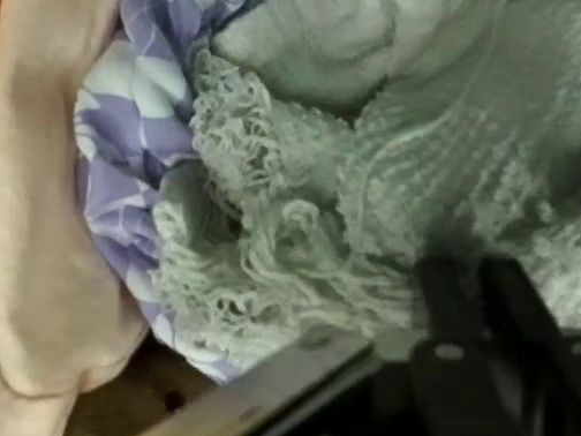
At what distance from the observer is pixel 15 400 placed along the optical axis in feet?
0.656

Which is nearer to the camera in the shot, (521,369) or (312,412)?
(312,412)

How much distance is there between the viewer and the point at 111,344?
0.212 metres

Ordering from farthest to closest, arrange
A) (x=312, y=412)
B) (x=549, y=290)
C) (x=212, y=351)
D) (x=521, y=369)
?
1. (x=212, y=351)
2. (x=549, y=290)
3. (x=521, y=369)
4. (x=312, y=412)

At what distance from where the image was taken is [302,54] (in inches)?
8.26

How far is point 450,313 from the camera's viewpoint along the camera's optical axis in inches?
5.62

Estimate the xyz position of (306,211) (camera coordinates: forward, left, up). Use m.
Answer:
(0.182, -0.003, 0.001)

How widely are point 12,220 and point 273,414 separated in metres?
0.105

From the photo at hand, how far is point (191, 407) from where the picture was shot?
0.367 feet

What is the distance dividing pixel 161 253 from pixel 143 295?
0.014m

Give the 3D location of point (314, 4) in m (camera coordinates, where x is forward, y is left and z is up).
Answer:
(0.208, -0.006, 0.052)

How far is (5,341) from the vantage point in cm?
19.4

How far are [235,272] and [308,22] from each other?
66 mm

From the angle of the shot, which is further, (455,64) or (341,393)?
(455,64)

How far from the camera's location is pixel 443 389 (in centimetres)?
11.3

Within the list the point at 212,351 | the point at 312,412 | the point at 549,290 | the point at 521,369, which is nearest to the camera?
the point at 312,412

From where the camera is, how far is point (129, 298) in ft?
0.708

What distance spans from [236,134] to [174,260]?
32 millimetres

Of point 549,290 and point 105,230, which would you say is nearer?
point 549,290

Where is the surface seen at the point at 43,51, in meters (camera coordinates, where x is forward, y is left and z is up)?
(0.195, 0.056, 0.038)

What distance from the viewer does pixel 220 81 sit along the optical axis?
0.664 feet

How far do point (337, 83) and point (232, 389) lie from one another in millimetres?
111

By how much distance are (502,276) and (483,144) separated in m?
0.032
